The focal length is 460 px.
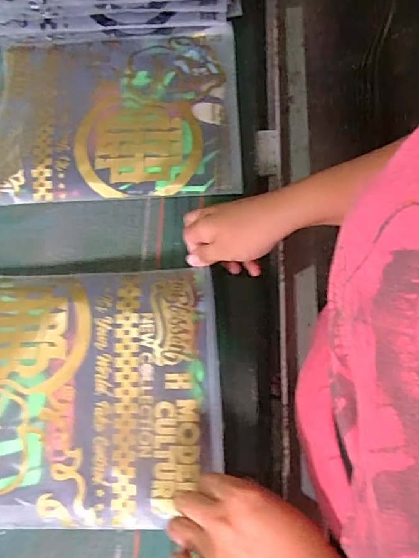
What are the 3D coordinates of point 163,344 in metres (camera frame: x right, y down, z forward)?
(-0.044, 0.062, 0.439)

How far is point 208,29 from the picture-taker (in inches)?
23.23

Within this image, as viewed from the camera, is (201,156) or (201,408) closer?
(201,408)

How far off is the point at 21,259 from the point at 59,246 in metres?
0.046

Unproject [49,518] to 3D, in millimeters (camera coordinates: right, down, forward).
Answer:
(-145, 218, 426)

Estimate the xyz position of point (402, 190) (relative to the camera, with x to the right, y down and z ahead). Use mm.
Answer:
(96, -44, 226)

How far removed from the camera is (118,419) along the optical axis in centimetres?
43.3

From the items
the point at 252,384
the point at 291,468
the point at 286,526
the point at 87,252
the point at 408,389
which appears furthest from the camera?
the point at 87,252

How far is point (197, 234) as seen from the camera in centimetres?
44.7

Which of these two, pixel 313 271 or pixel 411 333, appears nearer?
pixel 411 333

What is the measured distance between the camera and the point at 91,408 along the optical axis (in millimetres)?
441

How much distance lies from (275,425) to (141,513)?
0.463ft

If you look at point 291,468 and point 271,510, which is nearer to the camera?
point 271,510

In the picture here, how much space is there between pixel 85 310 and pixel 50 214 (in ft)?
0.466

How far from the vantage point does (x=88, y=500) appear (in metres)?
0.423

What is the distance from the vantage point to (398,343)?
0.210 m

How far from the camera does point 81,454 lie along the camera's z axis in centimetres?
43.3

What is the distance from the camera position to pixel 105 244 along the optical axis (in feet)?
1.699

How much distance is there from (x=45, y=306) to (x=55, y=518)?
0.644ft

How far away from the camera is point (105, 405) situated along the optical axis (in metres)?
0.439

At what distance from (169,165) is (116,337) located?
0.213 meters

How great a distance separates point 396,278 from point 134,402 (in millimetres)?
293

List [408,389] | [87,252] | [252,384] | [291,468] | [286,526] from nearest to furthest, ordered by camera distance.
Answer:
[408,389], [286,526], [291,468], [252,384], [87,252]
